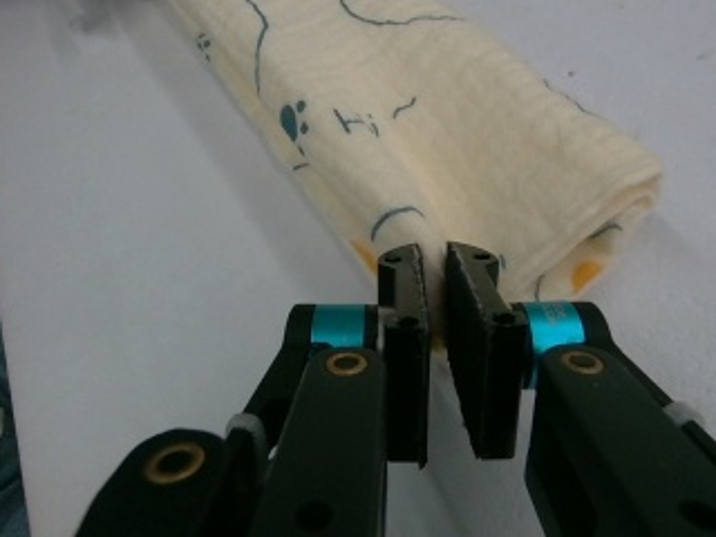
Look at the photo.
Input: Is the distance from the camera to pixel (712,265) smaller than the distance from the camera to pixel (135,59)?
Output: Yes
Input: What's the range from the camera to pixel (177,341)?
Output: Looks like 14.1 centimeters.
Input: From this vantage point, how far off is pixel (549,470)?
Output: Roughly 6.7 centimeters.
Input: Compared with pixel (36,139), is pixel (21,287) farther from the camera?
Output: No
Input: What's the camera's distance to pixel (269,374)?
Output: That's 7.7 centimeters.
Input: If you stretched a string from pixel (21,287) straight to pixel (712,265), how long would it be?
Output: Roughly 20.8 centimeters in a straight line.
